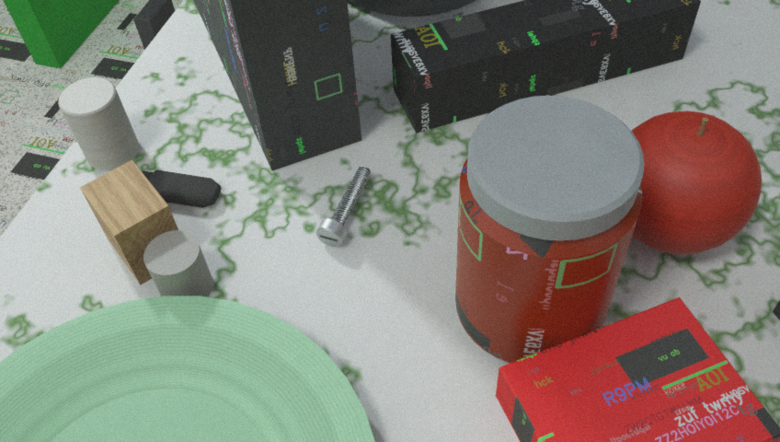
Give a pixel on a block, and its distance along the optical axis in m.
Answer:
(129, 214), 0.376 m

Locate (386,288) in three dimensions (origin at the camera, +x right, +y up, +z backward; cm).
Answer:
(-0.2, -3.4, -39.2)

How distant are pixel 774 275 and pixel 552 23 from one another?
0.184 meters

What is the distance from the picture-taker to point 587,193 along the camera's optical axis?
0.281 m

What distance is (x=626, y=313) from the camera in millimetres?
376

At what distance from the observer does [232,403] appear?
0.351 meters

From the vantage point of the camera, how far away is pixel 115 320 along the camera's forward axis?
1.213 feet

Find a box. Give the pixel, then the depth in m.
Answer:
[531,52], 0.442 m

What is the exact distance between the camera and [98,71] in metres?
1.964

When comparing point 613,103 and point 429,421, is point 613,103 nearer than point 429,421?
No

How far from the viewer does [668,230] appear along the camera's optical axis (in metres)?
0.362

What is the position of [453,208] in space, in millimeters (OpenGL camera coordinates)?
(35, 7, -423)

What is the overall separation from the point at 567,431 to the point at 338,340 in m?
0.119

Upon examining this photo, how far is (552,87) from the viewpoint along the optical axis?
1.542ft

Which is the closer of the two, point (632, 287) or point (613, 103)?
point (632, 287)

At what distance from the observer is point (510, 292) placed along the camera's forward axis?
0.313m

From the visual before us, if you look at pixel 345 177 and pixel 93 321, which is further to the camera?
pixel 345 177

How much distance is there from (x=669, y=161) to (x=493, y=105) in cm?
13.5
